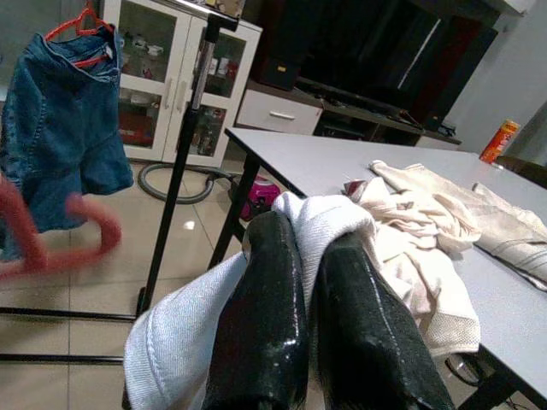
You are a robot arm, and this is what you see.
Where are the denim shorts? On a red hanger
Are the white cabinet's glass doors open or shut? Shut
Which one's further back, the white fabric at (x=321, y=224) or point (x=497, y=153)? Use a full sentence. Checking the white fabric at (x=321, y=224) against point (x=497, y=153), the farther from the camera turns out to be point (x=497, y=153).
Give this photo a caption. A black gripper holds a pale piece of fabric beside a table with more cloth on it.
